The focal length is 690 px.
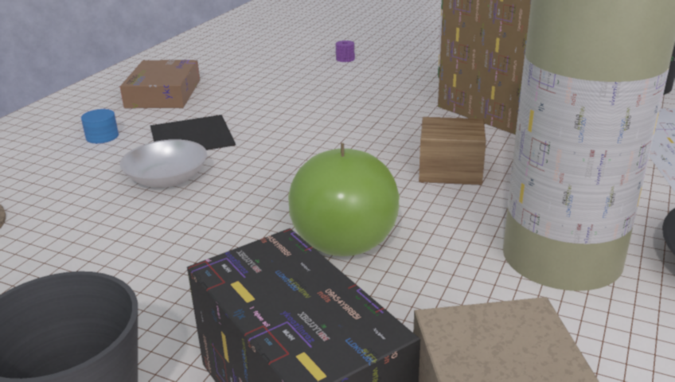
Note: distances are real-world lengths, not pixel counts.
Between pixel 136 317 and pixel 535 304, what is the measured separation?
0.203m

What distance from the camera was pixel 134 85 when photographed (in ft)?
2.548

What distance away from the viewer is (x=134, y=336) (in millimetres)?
353

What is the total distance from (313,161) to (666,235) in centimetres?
26.1

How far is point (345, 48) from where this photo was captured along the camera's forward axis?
90.0cm

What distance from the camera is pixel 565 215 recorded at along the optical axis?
455 millimetres

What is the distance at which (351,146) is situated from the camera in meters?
0.690

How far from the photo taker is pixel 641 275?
0.495 m

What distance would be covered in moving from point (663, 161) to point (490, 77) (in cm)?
18.2

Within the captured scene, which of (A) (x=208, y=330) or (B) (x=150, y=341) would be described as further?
(B) (x=150, y=341)

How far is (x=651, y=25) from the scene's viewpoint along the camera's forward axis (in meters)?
0.390

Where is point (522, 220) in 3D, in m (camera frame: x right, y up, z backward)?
(0.130, -0.021, -0.481)

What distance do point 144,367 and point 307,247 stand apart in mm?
131

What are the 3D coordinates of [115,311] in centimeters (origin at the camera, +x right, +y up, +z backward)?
(-12.5, -6.8, -38.5)

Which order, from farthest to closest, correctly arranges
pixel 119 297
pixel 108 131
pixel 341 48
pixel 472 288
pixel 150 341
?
pixel 341 48
pixel 108 131
pixel 472 288
pixel 150 341
pixel 119 297

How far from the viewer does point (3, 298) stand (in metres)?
0.368

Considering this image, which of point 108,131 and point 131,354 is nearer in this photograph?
point 131,354
